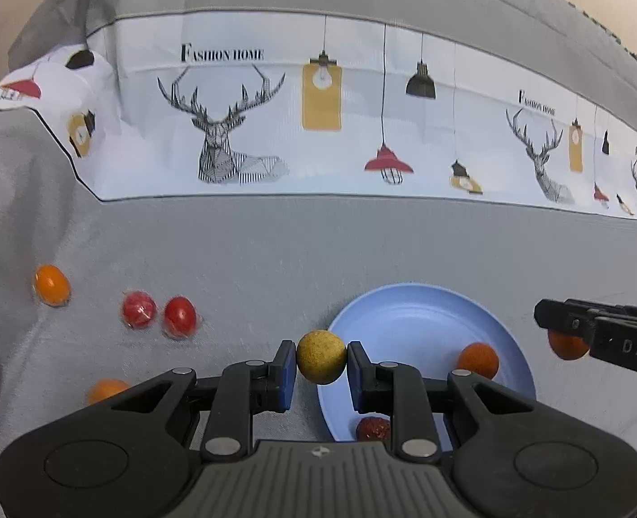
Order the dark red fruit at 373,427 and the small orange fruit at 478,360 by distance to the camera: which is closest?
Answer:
The dark red fruit.
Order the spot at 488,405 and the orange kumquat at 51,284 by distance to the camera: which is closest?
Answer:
The spot at 488,405.
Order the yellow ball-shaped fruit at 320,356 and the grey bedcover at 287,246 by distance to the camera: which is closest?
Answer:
The yellow ball-shaped fruit.
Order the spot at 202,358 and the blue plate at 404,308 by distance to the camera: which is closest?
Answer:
The spot at 202,358.
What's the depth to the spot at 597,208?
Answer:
Approximately 58.4 cm.
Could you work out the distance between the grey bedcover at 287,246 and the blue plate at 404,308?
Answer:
Approximately 13.9 cm.
